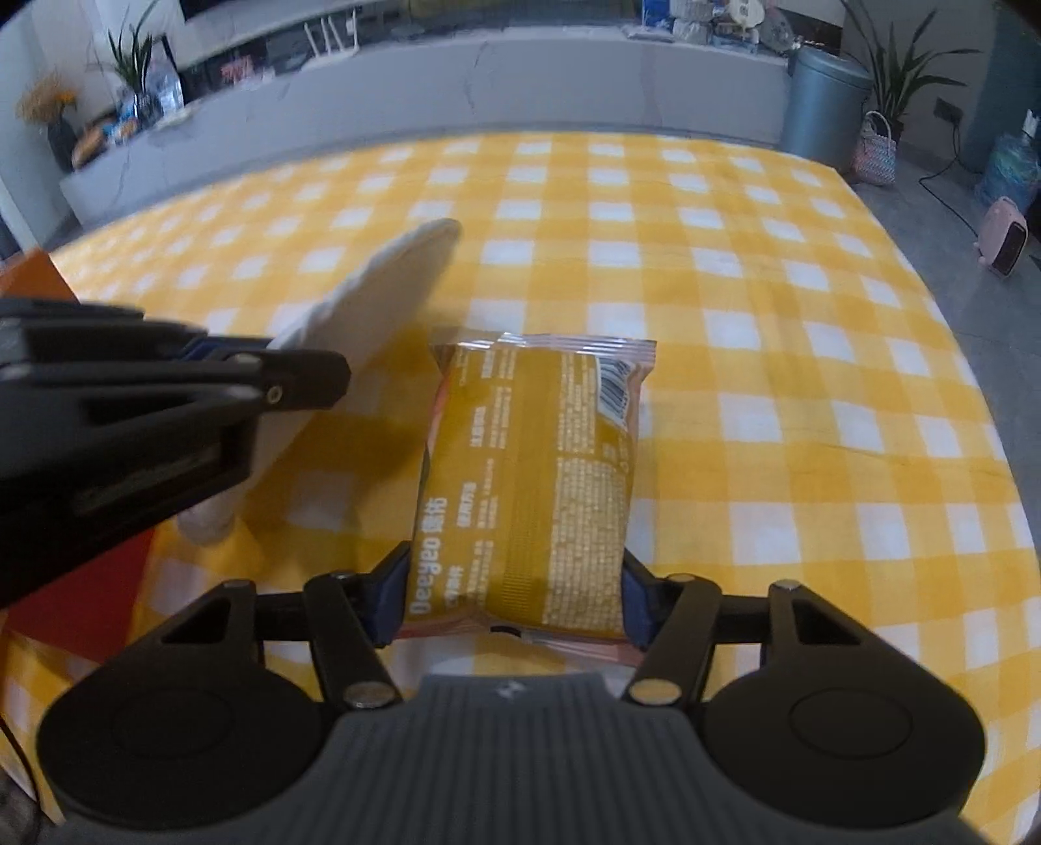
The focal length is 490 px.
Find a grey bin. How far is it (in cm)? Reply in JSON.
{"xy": [822, 106], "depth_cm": 90.5}
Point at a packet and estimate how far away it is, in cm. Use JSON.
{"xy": [530, 480], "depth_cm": 12.6}
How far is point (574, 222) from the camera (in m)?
0.289
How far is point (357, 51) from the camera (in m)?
1.163
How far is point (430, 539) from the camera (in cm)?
11.9
